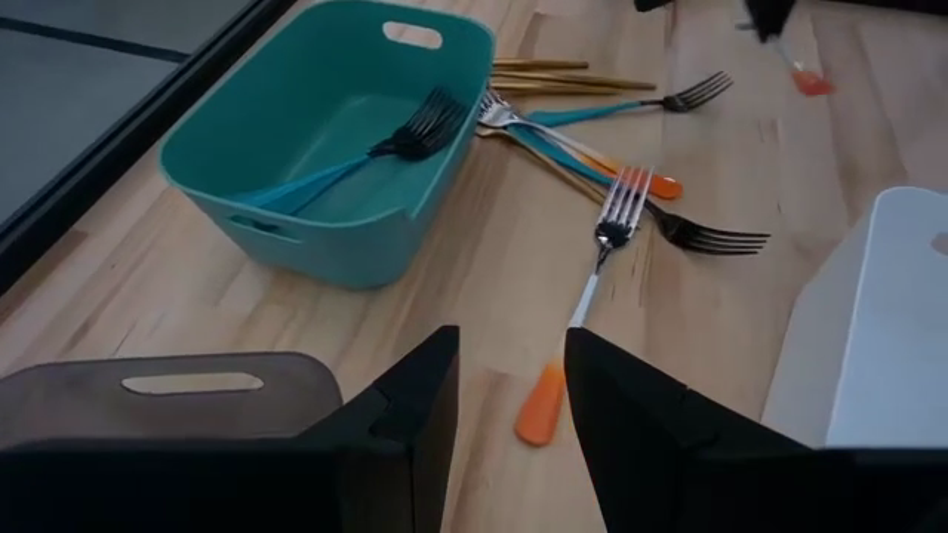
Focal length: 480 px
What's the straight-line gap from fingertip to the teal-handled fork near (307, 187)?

257 mm.

